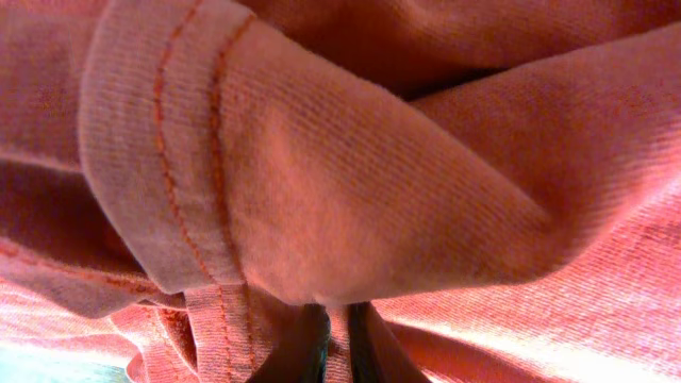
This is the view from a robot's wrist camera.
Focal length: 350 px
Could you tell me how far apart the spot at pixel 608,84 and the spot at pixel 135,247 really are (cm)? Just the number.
11.1

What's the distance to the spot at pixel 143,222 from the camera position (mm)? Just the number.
82

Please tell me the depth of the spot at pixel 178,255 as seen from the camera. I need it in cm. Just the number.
8.7

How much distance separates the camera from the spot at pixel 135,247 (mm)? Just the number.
86

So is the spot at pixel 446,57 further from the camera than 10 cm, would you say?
no

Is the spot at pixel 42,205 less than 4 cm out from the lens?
no

